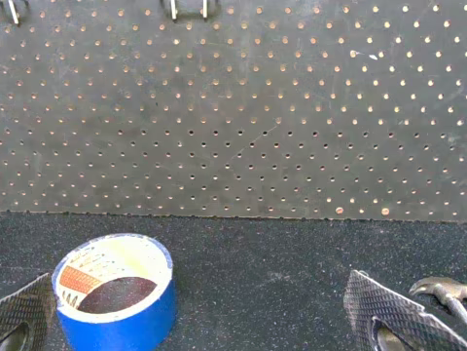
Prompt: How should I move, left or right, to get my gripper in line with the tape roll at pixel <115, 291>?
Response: Left

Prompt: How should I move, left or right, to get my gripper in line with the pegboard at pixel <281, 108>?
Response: Right

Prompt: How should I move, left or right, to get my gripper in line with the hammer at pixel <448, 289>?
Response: Right

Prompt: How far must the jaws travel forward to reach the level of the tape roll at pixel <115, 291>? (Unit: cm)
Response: 13 cm

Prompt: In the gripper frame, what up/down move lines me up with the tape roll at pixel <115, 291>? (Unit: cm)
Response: Down 15 cm

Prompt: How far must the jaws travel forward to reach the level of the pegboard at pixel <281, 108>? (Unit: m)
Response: 0.25 m

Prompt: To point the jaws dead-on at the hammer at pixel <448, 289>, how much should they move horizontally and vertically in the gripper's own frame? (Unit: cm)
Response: Right 21 cm, down 13 cm

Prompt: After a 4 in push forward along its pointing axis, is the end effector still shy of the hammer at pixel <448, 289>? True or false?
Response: True

